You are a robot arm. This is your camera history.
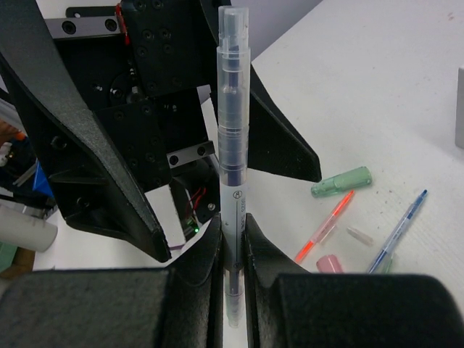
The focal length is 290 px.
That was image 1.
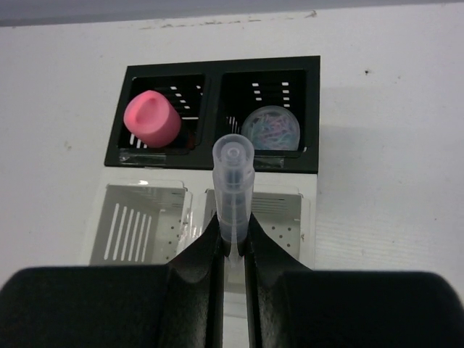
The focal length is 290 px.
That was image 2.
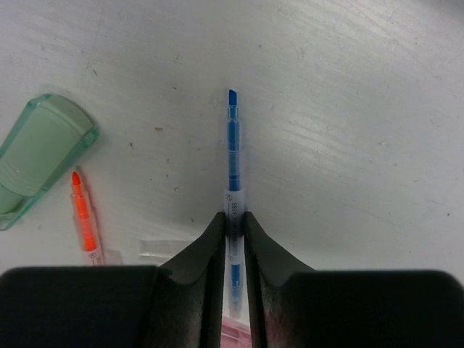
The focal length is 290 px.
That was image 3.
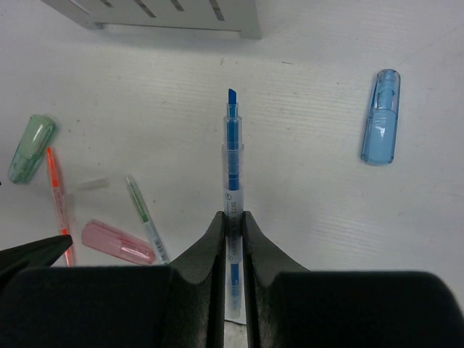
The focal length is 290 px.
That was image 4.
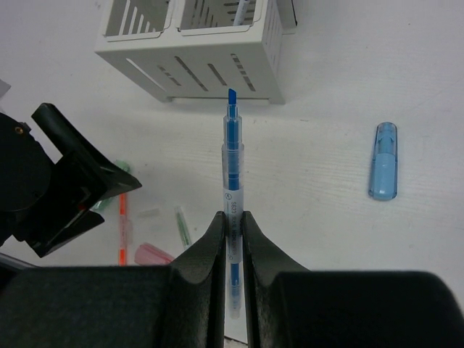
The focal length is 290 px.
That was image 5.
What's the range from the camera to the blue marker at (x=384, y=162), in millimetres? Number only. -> 303
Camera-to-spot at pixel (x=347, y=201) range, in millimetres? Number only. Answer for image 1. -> 396
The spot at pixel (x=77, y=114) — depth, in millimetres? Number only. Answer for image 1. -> 107
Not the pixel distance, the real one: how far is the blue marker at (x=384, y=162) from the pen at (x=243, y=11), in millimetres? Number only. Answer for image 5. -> 216
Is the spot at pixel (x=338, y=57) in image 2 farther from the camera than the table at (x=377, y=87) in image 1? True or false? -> false
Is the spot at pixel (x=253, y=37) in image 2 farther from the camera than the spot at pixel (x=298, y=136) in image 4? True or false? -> true
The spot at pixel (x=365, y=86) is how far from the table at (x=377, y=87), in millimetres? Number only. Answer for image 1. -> 22
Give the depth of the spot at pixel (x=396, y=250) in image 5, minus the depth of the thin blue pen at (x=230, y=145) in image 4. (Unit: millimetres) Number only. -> 177
